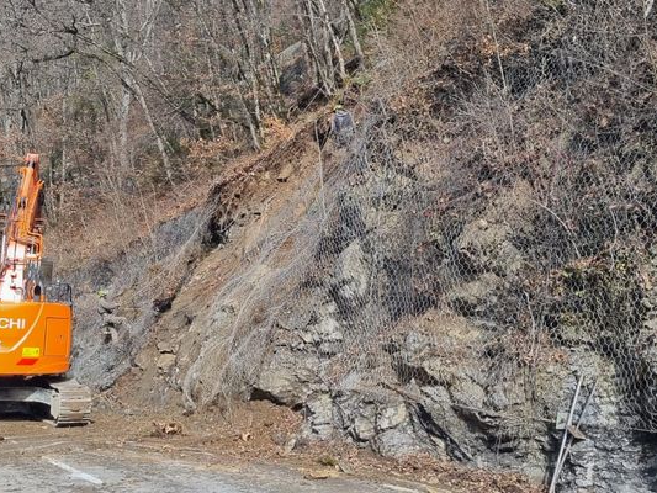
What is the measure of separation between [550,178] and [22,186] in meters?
8.74

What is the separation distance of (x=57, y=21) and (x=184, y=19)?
3.77 metres

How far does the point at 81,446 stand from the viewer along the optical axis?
10075 millimetres

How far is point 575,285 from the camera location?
796 cm

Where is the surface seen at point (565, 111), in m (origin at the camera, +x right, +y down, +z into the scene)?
(2.80, -1.60, 9.19)

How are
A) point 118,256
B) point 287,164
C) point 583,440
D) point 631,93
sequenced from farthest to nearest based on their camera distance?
point 118,256 > point 287,164 > point 631,93 > point 583,440

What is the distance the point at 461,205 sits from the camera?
9.50 meters

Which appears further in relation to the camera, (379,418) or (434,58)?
(434,58)

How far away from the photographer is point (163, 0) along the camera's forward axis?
22.7 m

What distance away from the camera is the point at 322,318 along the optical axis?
10461mm

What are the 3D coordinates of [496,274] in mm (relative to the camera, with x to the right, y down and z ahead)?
(1882, 312, 8716)

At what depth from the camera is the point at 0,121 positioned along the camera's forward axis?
30.5 metres

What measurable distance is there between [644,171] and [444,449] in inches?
140

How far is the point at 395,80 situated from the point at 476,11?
1644mm

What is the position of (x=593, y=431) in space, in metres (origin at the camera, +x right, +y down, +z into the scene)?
(2.47, 1.73, 7.26)

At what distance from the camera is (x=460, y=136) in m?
10.3

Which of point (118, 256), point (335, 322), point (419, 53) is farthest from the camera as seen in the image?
point (118, 256)

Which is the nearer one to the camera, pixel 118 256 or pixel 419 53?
pixel 419 53

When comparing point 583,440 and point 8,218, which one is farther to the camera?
point 8,218

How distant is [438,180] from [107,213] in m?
14.3

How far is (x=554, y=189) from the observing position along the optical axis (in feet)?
28.1

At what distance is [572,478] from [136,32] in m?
21.2

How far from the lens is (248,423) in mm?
10193
